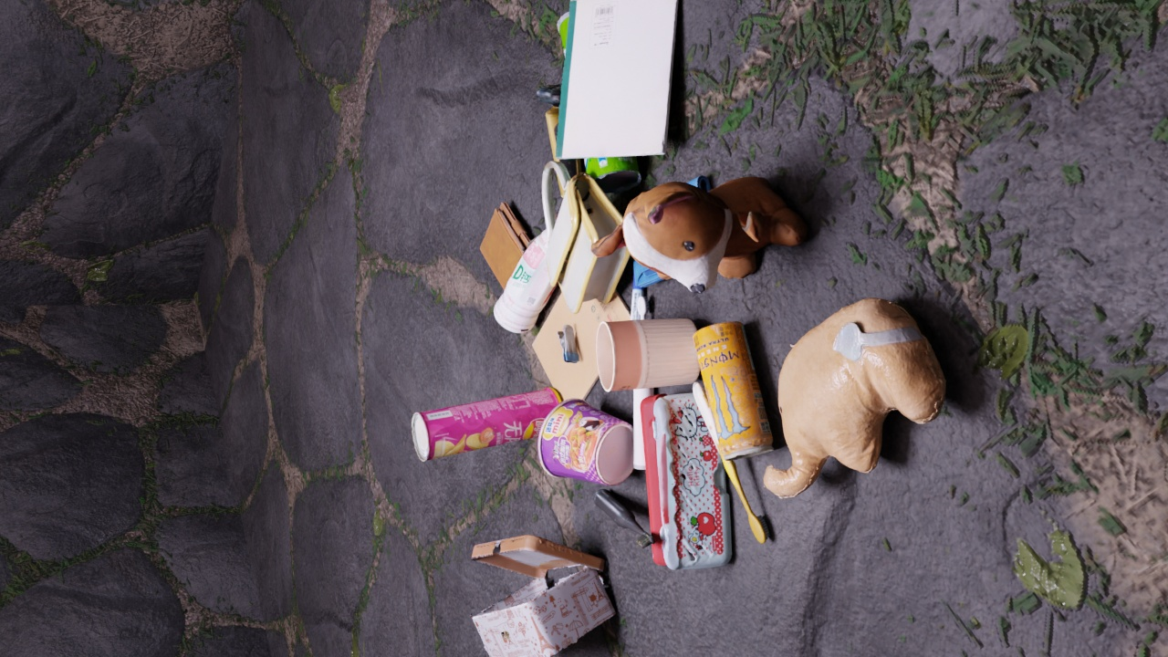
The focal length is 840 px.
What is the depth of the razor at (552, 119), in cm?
117.9
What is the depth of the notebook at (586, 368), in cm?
119.8
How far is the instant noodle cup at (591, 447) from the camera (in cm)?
110.2
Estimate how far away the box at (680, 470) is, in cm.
98.0
